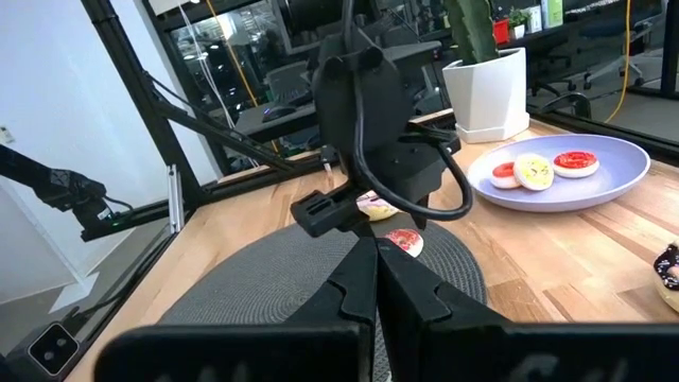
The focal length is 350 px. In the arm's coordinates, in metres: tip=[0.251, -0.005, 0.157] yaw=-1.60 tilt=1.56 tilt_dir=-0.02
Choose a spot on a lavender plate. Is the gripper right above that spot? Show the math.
Lavender plate: pixel (574, 197)
Going straight down, the gripper lands: below the picture
Offset right in the picture ≈ 0.209 m
Offset up in the picture ≈ 0.265 m
Picture right, in the arm's axes = (cos(yaw), sin(yaw)) = (cos(-1.60), sin(-1.60)) = (-0.029, -1.000)
Picture up, in the arm's axes = (-sin(yaw), cos(yaw)) = (1.000, -0.029)
Move = offset right × picture right + offset up × picture up = 0.209 × (-0.029, -1.000) + 0.265 × (1.000, -0.029) = (0.259, -0.217) m
New position = tip + move = (0.251, -0.005) + (0.259, -0.217) = (0.510, -0.222) m
Distance to move = √(0.259² + (-0.217)²) = 0.338 m
Lined up (within 0.02 m)? 0.338 ≥ 0.02, so no
